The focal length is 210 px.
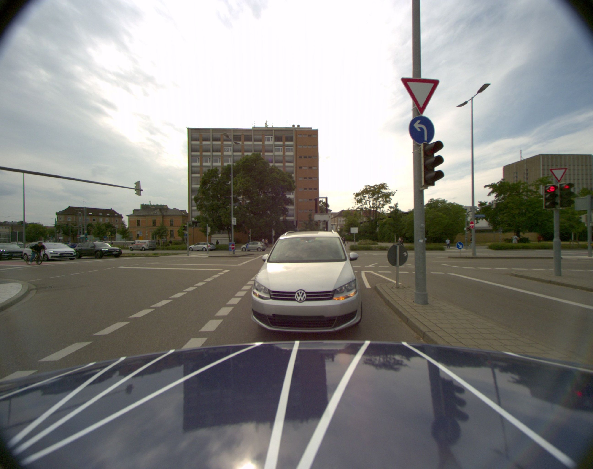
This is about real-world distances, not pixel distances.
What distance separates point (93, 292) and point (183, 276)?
9.42ft

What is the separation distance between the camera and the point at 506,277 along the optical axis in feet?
26.9

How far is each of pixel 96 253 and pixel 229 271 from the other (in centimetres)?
1881

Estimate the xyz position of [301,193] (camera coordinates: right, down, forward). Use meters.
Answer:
(1.19, -14.57, 69.66)

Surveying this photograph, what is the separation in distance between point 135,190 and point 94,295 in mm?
12471

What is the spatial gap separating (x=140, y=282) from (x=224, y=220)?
31.0 meters

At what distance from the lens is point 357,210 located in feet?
194

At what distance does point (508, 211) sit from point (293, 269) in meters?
48.2

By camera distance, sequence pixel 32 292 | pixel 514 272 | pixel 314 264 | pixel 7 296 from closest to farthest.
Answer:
pixel 314 264
pixel 7 296
pixel 32 292
pixel 514 272

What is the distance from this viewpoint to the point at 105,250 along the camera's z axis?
20211 mm

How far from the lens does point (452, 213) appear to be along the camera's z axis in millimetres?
31950

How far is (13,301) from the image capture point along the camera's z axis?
19.5 ft

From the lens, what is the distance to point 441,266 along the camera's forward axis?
11.3 meters

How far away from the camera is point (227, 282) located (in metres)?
8.05

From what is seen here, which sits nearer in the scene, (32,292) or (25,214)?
(32,292)

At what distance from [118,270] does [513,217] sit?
53.2 metres

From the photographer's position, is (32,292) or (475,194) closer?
(32,292)

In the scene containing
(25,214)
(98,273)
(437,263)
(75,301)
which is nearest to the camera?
(75,301)

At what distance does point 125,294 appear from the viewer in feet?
21.7

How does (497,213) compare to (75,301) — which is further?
(497,213)

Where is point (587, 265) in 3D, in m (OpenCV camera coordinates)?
(16.00, 1.57, 11.50)

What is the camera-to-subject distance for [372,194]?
56804mm

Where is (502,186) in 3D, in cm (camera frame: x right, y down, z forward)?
(3575, -880, 3633)
